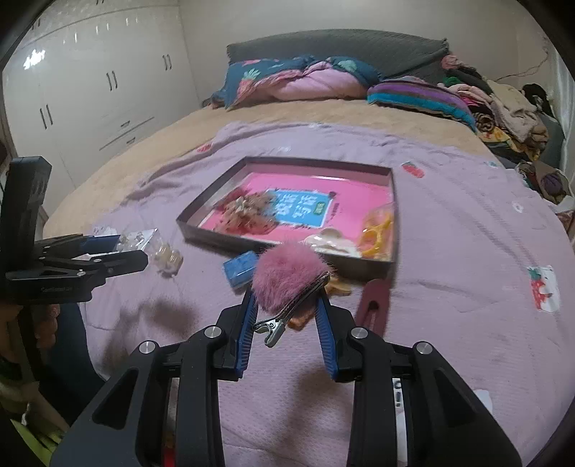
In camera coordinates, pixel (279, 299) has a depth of 4 inches.
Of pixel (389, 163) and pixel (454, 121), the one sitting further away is pixel (454, 121).
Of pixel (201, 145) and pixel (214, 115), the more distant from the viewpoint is pixel (214, 115).
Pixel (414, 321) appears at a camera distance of 7 inches.
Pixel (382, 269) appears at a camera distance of 9 inches.
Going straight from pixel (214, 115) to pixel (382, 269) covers 56 inches.
